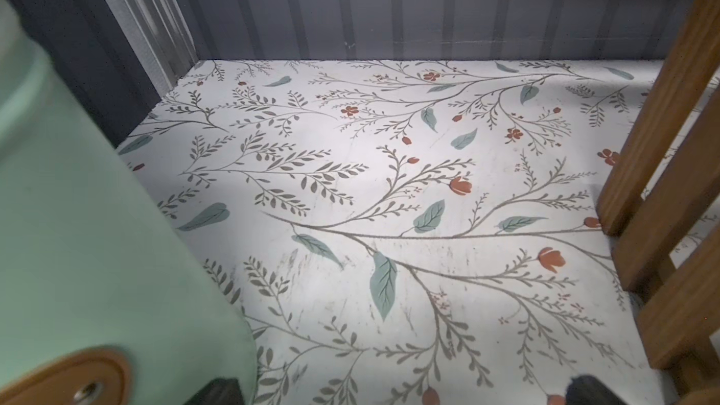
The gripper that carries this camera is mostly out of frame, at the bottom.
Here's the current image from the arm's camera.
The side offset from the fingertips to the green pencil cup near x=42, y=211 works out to 71 mm to the left.
